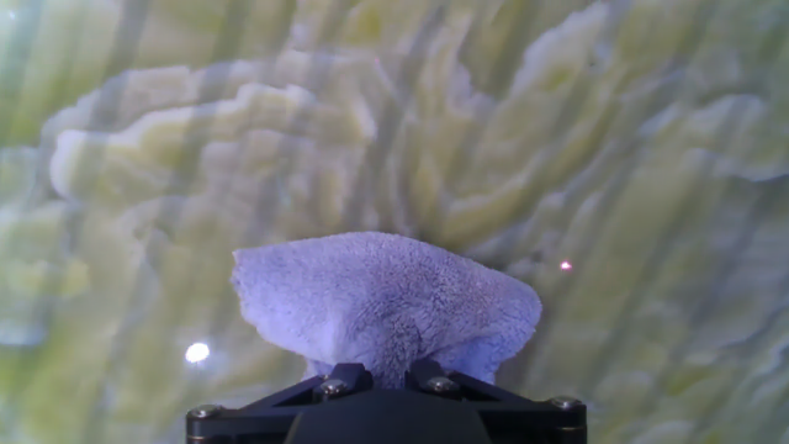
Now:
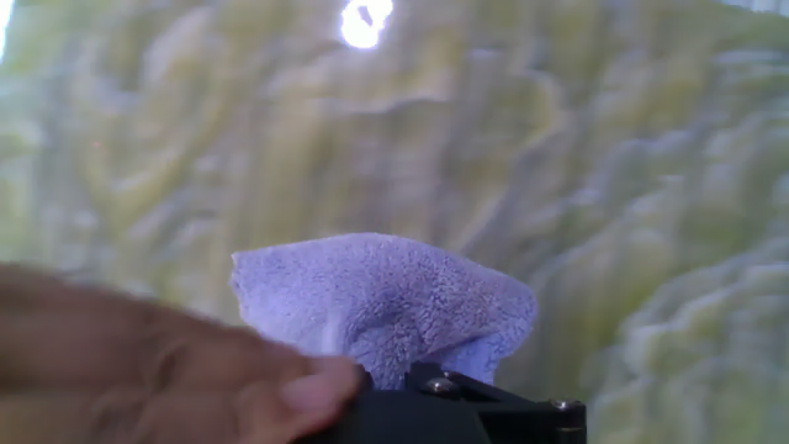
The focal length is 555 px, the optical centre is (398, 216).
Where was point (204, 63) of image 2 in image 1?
[577, 78]
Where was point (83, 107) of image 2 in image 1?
[422, 102]
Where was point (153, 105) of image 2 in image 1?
[504, 117]
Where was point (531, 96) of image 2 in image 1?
out of view
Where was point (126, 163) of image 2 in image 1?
[453, 180]
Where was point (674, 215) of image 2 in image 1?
out of view
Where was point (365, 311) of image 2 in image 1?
moved
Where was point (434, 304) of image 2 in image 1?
moved
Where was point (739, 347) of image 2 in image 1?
out of view
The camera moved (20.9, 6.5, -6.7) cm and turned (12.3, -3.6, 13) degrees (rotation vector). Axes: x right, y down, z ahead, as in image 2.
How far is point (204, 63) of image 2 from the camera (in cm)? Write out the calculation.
Match in image 1: (577, 78)
Lens distortion: small
Corrected for the turn = (577, 78) rotated by (-12.3, 3.6, -13) degrees = (587, 158)
Disparity in x = 587 − 204 = 383 px
Pixels from centre = 587 − 398 = 189 px
Depth = (focal length × move right − pixels from centre × move ahead) ÷ disparity = (555 × 20.9 − 189 × (-6.7)) ÷ 383 = (11599.5 − (-1266.3)) ÷ 383 = 12865.8 ÷ 383 = 33.6 cm
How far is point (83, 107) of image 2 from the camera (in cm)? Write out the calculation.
Match in image 1: (422, 102)
Lens distortion: small
Corrected for the turn = (422, 102) rotated by (-12.3, 3.6, -13) degrees = (444, 215)
Disparity in x = 444 − 83 = 361 px
Pixels from centre = 444 − 398 = 46 px
Depth = (focal length × move right − pixels from centre × move ahead) ÷ disparity = (555 × 20.9 − 46 × (-6.7)) ÷ 361 = (11599.5 − (-308.2)) ÷ 361 = 11907.7 ÷ 361 = 33.0 cm
